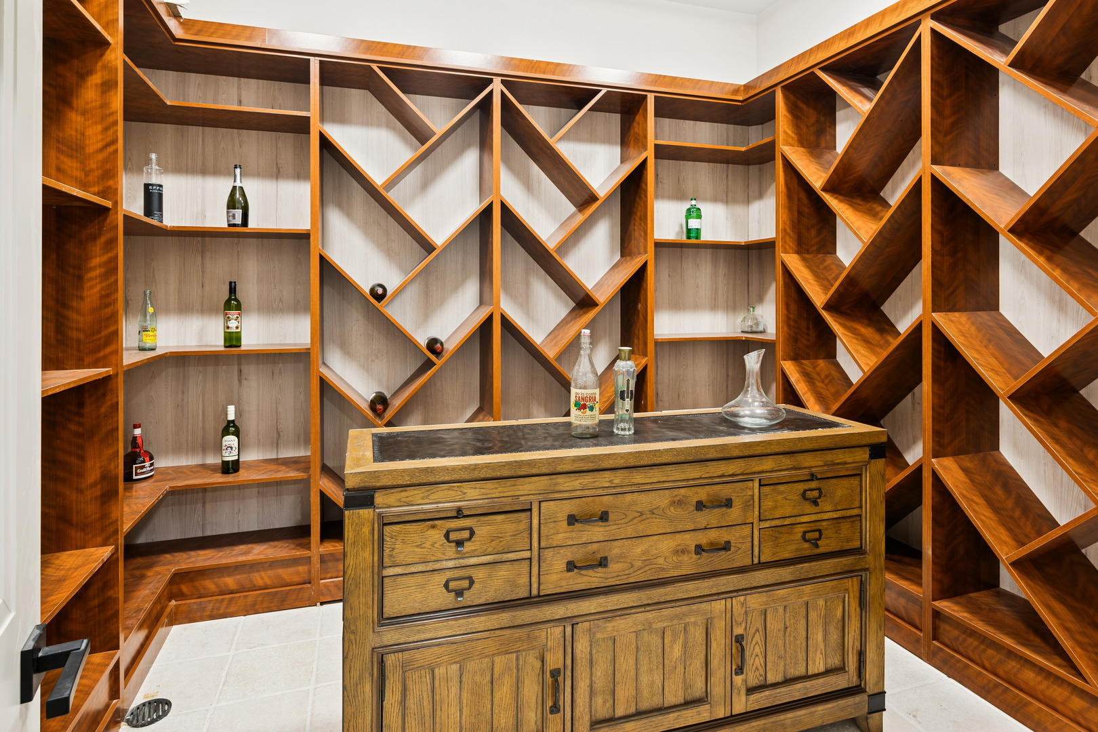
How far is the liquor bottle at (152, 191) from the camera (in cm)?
238.0
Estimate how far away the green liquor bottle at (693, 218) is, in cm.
300.0
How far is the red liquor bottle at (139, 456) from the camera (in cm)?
238.0
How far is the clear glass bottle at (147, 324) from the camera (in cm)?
233.3
